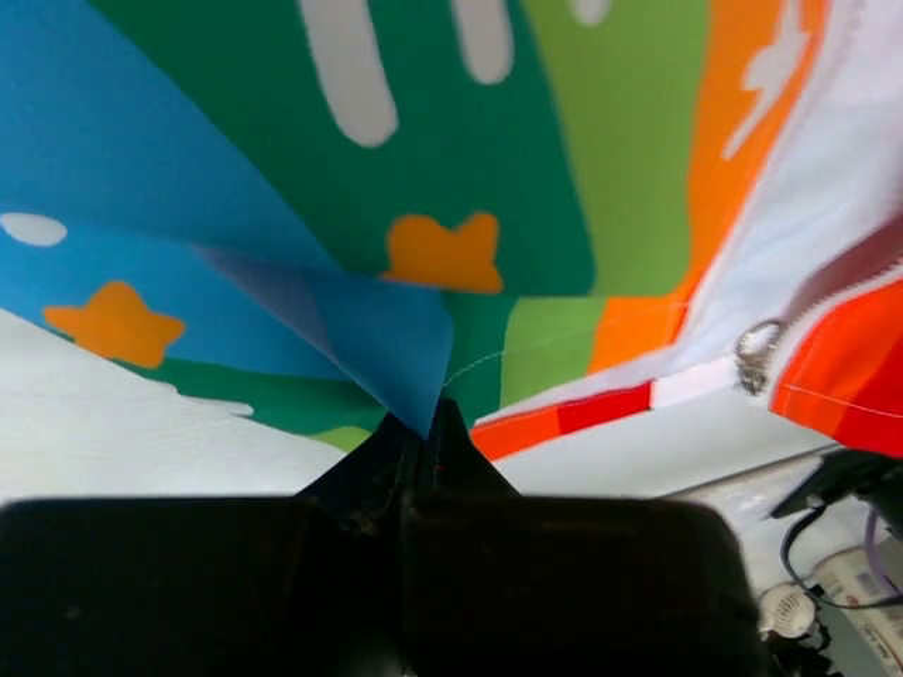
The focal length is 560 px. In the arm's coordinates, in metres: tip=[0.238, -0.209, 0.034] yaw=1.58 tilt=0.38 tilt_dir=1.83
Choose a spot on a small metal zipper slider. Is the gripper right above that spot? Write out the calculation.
Small metal zipper slider: pixel (759, 339)
Where the gripper would land: (408, 359)
Error right in the image ~ 0.147 m
Error up in the image ~ -0.041 m, after correcting for the viewing angle (in raw pixels, the point is above the landing spot)
Image right, in the arm's axes = (cos(yaw), sin(yaw)) = (cos(1.58), sin(1.58)) = (-0.009, 1.000)
Image up, in the arm's axes = (-sin(yaw), cos(yaw)) = (-1.000, -0.009)
Move = error right * image right + error up * image up = 0.147 * (-0.009, 1.000) + (-0.041) * (-1.000, -0.009) = (0.040, 0.147) m
Goal = tip + move = (0.238, -0.209) + (0.040, 0.147) = (0.278, -0.062) m
Length of the move = sqrt(0.040**2 + 0.147**2) = 0.152 m
Lined up (within 0.02 m)? 0.152 >= 0.02, so no
